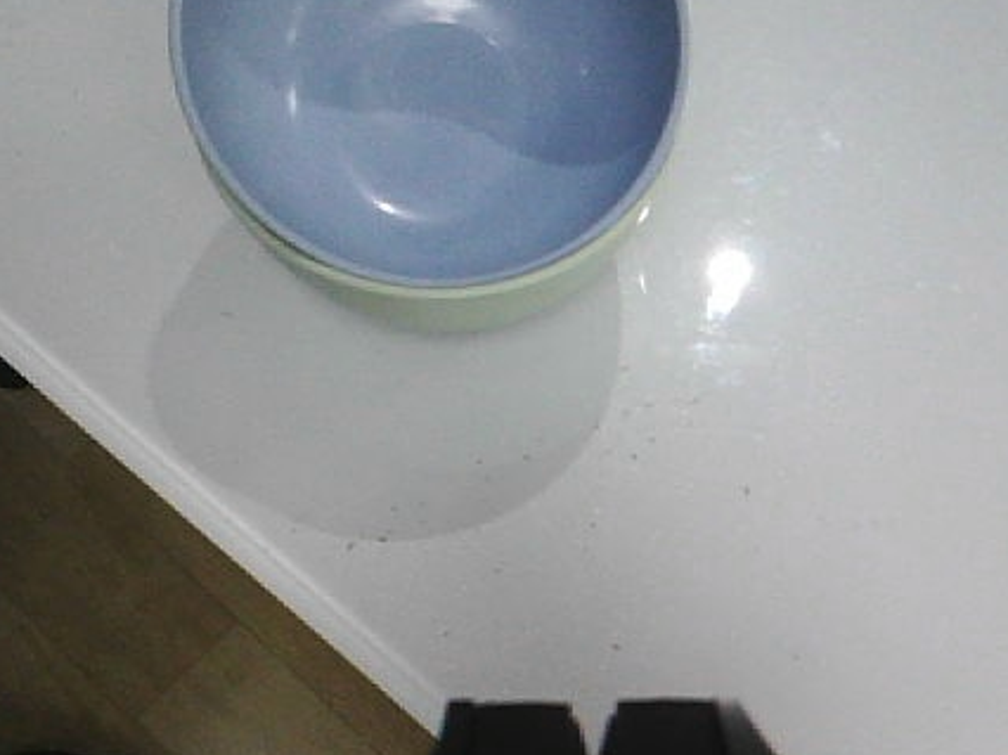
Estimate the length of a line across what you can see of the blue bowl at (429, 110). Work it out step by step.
True span ≈ 12.7 cm
Edges: (185, 112), (677, 112)
Apparent span = 677 - 185 = 492 px
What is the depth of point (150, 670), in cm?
116.8
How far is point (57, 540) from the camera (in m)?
1.210
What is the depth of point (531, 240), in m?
0.347
